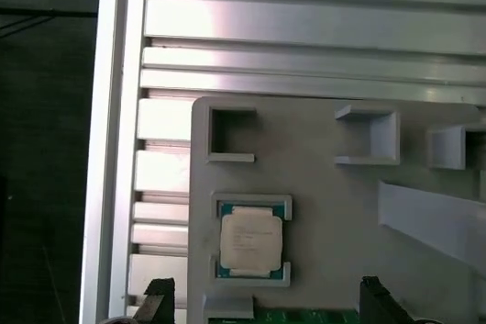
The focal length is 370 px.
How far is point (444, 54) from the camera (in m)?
0.28
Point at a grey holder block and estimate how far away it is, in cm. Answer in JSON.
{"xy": [372, 122], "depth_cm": 26.8}
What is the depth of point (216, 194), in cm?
26.0
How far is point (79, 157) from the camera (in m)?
1.13
